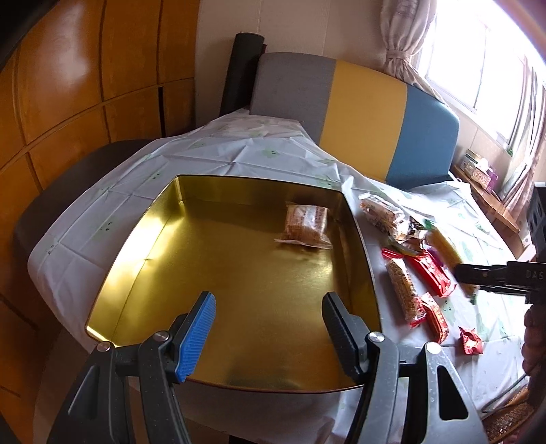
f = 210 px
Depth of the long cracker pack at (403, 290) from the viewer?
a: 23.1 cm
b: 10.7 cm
a: 23.1 cm

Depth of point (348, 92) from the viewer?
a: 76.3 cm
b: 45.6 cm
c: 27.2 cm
a: 76.3 cm

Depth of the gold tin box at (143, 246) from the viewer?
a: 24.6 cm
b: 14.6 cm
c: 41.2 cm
a: 24.6 cm

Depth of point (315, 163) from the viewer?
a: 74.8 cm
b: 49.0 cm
b: 49.0 cm

